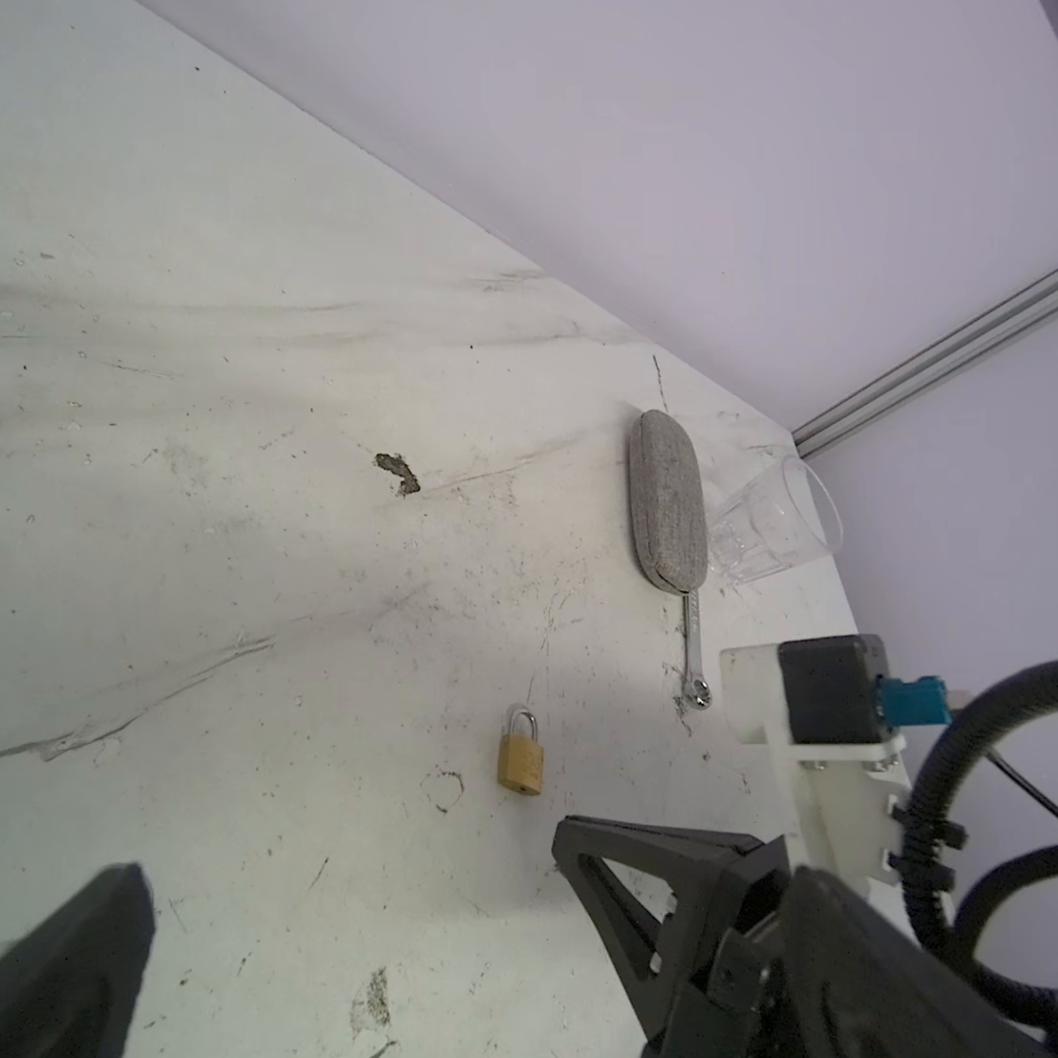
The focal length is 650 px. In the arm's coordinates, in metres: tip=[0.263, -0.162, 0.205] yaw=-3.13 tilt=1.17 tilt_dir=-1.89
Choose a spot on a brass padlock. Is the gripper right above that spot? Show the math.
Brass padlock: pixel (518, 756)
Going straight down, the gripper lands at: (132, 975)
Offset right in the image ~ 0.163 m
Offset up in the image ~ 0.093 m
Image right, in the arm's axes = (cos(yaw), sin(yaw)) = (cos(-3.13), sin(-3.13)) = (-1.000, -0.012)
Image up, in the arm's axes = (-sin(yaw), cos(yaw)) = (0.012, -1.000)
Move = offset right * image right + offset up * image up = 0.163 * (-1.000, -0.012) + 0.093 * (0.012, -1.000) = (-0.162, -0.095) m
New position = tip + move = (0.263, -0.162) + (-0.162, -0.095) = (0.101, -0.257) m
Distance to move = sqrt((-0.162)**2 + (-0.095)**2) = 0.188 m
Lined up (within 0.02 m)? 0.188 >= 0.02, so no
